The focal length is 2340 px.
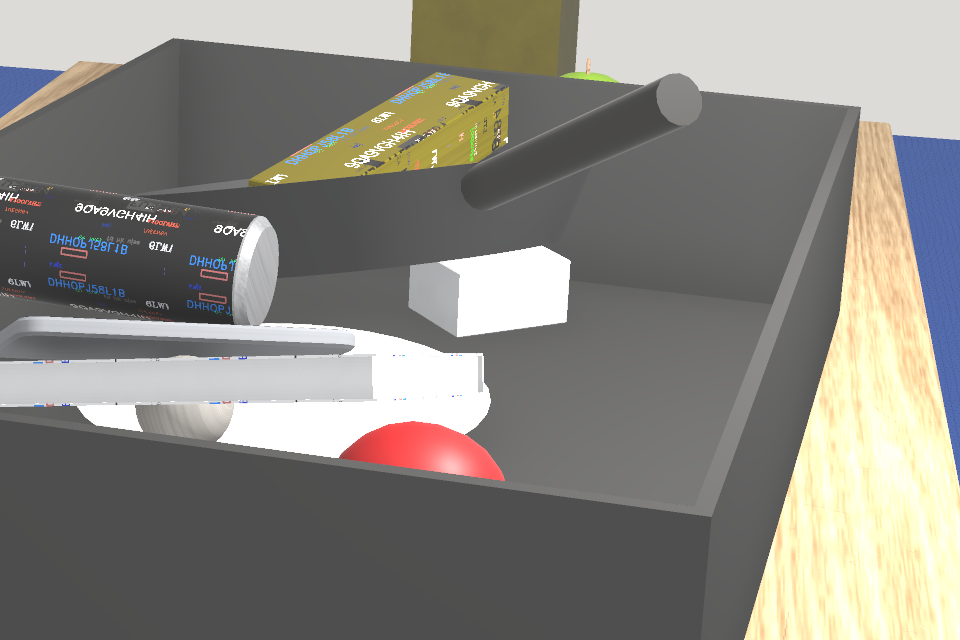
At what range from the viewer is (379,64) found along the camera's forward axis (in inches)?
52.68

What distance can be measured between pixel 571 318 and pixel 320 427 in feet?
0.753

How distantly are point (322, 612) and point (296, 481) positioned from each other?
0.152 ft

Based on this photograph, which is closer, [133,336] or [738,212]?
[133,336]

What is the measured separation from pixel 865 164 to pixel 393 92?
45.0 cm

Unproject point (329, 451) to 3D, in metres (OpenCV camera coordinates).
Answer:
(-0.069, 0.060, 1.071)

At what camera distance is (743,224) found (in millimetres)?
1317

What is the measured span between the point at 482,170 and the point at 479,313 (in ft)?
0.608

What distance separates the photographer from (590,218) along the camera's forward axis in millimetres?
1337

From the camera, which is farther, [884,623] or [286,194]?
[286,194]

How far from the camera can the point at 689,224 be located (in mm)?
1324

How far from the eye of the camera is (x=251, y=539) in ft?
2.533

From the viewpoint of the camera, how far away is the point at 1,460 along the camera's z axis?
2.575 feet

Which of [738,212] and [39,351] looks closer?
[39,351]

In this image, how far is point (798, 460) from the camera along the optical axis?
1.109 metres

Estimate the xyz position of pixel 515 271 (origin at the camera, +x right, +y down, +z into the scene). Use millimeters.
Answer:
(19, -26, 1249)

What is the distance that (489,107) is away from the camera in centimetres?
126.8
